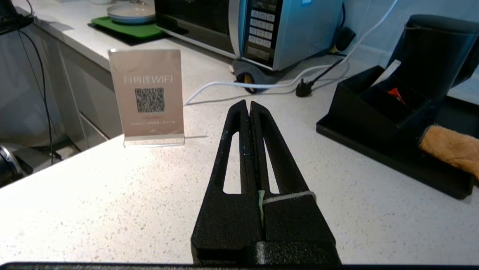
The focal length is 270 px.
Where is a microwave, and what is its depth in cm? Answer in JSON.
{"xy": [260, 17], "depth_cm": 60.7}
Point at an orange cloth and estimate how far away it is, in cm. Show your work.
Pixel: (458, 149)
Endpoints: (453, 166), (471, 136)
Span in pixels = √((471 - 453)² + (166 - 136)²) = 35 px
Real span ≈ 5.2 cm
Depth = focal length · real span / span in pixels = 270 · 5.2 / 35 = 40.1 cm
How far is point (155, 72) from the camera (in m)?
0.396
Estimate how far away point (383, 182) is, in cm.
41.0
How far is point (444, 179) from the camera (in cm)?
41.0
